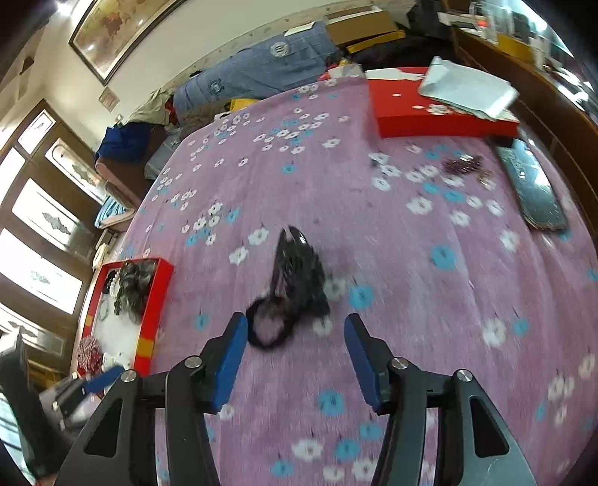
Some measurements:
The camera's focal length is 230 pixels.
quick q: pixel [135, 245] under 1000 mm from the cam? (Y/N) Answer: Y.
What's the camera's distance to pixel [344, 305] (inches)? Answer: Somewhere near 7.9 in.
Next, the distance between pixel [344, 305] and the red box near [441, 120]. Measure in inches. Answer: Close to 10.9 in.
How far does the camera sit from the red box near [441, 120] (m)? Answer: It's about 0.222 m away.
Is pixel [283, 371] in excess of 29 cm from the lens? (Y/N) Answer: N.
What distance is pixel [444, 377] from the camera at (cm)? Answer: It's 6.5 cm away.
